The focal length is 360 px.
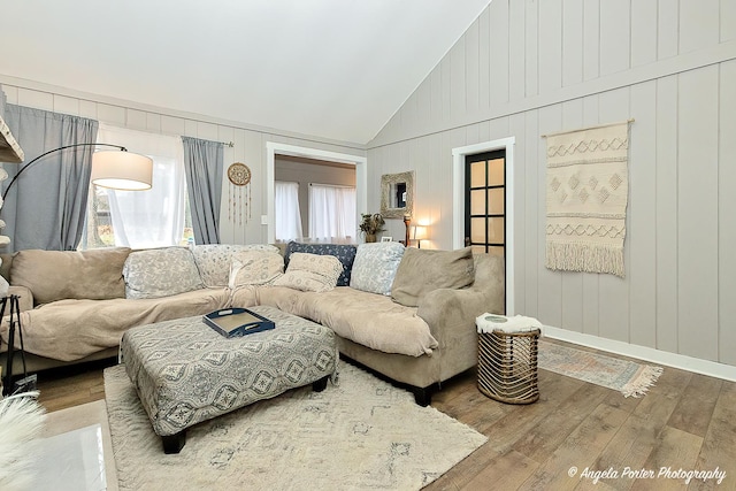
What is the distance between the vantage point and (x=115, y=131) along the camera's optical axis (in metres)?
3.42

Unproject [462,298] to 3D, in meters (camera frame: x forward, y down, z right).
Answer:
(2.27, 0.34, 0.60)

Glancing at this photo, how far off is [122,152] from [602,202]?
398 centimetres

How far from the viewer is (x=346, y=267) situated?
138 inches

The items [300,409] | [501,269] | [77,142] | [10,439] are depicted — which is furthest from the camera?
[77,142]

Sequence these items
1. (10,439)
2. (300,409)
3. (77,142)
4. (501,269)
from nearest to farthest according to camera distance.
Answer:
(10,439)
(300,409)
(501,269)
(77,142)

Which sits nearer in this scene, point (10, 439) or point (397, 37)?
point (10, 439)

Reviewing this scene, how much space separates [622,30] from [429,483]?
358cm

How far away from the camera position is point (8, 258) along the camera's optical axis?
2.76 meters

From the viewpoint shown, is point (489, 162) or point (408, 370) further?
point (489, 162)

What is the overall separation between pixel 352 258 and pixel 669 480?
2652mm

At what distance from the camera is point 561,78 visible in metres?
3.27

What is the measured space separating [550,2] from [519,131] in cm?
116

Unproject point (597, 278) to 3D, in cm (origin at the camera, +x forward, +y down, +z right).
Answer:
(311, 29, 199)

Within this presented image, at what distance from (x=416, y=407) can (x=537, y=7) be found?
3.73 meters

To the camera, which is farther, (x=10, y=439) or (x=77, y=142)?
(x=77, y=142)

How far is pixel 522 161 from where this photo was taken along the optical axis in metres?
3.56

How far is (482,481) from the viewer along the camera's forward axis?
4.76 feet

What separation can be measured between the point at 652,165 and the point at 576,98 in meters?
0.87

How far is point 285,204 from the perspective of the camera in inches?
275

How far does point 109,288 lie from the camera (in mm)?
2959

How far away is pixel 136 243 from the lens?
3.54 m

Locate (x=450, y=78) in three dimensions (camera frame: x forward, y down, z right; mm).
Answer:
(4199, -1959, 966)
